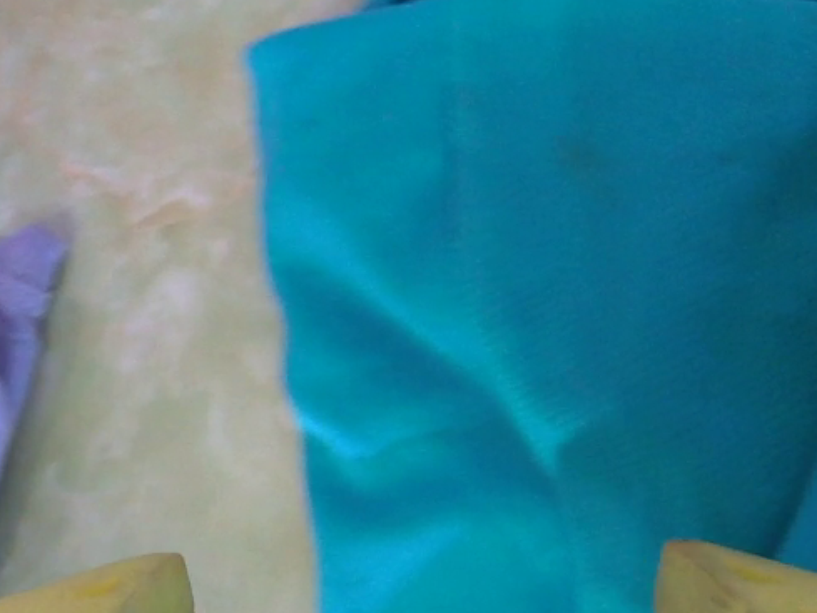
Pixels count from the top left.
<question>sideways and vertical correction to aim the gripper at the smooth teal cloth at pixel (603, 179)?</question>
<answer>right 3.2 centimetres, up 4.7 centimetres</answer>
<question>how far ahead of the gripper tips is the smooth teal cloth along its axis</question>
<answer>approx. 4.5 centimetres</answer>
